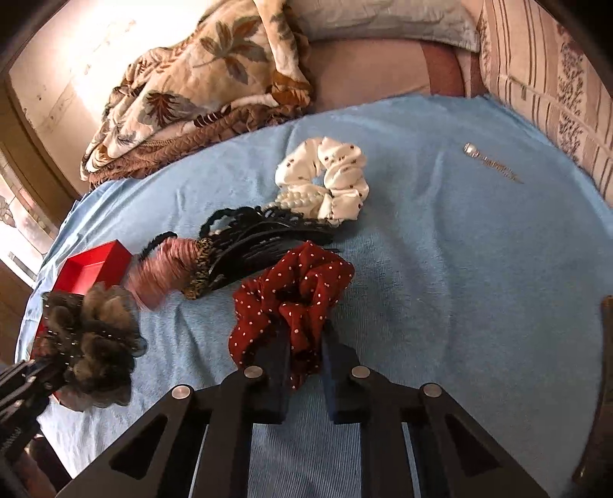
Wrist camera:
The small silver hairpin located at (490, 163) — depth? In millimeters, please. The depth is 191 mm.
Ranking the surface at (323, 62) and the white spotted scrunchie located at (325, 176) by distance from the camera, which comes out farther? My answer is the surface at (323, 62).
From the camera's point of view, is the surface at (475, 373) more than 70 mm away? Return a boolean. True
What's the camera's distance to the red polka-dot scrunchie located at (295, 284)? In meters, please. The camera is 0.134 m from the red polka-dot scrunchie located at (295, 284).
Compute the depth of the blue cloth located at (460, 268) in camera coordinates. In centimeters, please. The depth is 14.4 cm.
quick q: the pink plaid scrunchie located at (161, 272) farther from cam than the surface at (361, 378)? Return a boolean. True
